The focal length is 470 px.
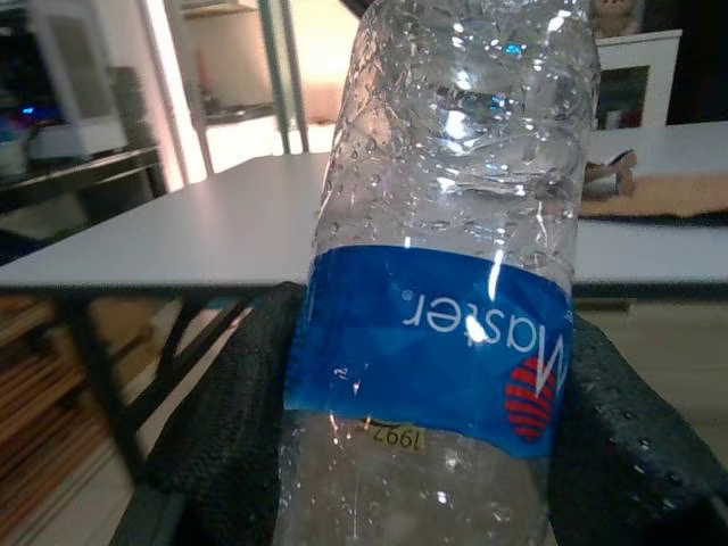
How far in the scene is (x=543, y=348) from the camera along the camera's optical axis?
0.07 meters

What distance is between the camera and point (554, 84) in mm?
80

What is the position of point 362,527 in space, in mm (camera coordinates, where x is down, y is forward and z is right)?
(37, 67, -1)

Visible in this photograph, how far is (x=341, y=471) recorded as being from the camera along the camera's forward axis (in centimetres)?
6.7

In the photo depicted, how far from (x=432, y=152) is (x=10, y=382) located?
118.4 cm

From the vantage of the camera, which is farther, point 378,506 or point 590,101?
point 590,101

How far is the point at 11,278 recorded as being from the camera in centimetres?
44.0

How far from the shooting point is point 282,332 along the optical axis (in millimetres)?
79

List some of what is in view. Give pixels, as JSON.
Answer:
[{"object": "clear plastic bottle", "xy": [444, 283]}]

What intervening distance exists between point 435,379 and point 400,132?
1.72 inches

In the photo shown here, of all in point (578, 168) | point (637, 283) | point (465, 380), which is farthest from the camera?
point (637, 283)

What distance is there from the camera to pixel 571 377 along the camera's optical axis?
7.1 centimetres

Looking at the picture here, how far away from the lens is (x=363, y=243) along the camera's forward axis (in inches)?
2.91

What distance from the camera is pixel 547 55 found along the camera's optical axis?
79mm

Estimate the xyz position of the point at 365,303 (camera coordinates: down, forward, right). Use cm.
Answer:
(0.4, 6.7, 0.0)

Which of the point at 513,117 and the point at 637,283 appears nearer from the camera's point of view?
the point at 513,117

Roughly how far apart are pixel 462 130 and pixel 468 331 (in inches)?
1.41
